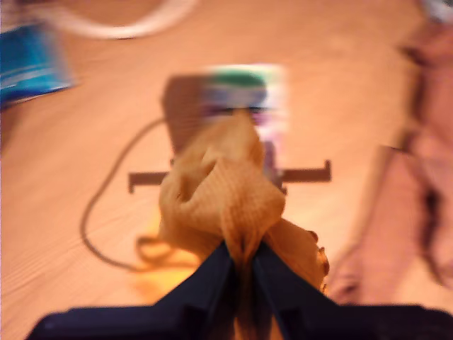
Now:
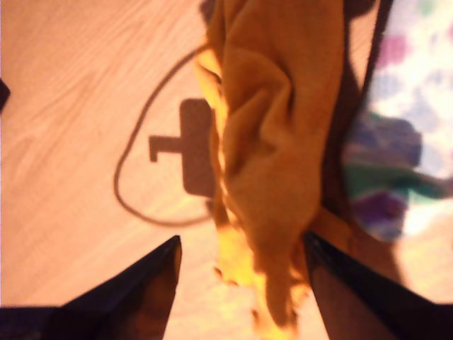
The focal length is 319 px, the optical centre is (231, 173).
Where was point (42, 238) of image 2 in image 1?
out of view
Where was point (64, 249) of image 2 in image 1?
out of view
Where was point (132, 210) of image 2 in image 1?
out of view
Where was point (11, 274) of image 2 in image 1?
out of view
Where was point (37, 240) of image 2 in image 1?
out of view
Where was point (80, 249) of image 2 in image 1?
out of view
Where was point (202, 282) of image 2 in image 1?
out of view
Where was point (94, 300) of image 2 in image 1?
on the gripper
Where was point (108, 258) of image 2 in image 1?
out of view
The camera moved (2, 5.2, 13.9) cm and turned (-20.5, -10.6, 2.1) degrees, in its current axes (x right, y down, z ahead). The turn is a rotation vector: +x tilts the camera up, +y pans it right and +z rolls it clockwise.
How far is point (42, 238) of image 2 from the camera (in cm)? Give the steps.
Same point in image 1: out of view, so can't triangulate
Depth ≈ 28.1 cm
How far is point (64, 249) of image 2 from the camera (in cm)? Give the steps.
Same point in image 1: out of view, so can't triangulate
Depth ≈ 27.8 cm
